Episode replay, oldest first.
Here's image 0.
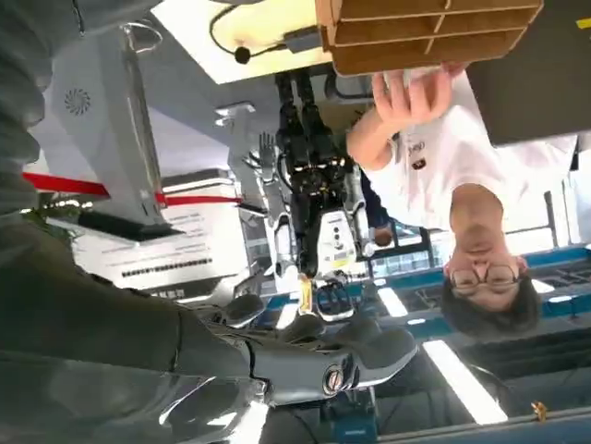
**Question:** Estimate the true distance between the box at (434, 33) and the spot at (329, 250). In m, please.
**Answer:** ~1.94 m

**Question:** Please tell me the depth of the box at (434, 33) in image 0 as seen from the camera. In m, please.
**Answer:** ~0.39 m

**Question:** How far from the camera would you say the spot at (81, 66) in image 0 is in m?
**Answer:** ~1.38 m

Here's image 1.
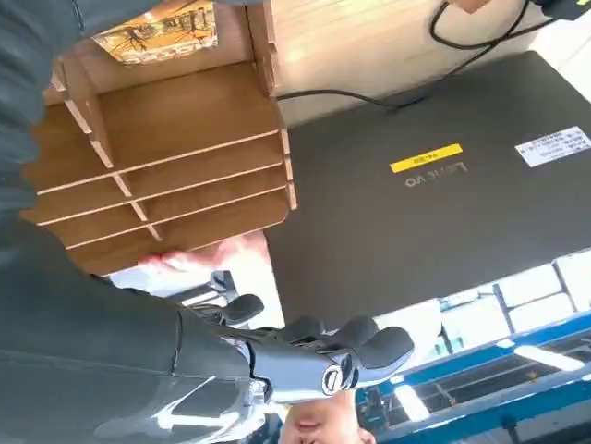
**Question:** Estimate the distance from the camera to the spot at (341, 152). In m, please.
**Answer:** ~0.45 m

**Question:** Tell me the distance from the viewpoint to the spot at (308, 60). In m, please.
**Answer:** ~0.38 m

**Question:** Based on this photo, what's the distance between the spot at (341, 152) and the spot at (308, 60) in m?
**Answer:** ~0.11 m

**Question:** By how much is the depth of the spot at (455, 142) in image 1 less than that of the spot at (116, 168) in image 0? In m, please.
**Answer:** 0.99 m

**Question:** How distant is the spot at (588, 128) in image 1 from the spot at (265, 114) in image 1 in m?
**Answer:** ~0.35 m

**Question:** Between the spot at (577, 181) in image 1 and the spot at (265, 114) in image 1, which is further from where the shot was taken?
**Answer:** the spot at (577, 181) in image 1

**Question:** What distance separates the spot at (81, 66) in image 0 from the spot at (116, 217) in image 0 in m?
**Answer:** ~0.52 m

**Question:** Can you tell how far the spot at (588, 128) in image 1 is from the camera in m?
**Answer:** ~0.40 m

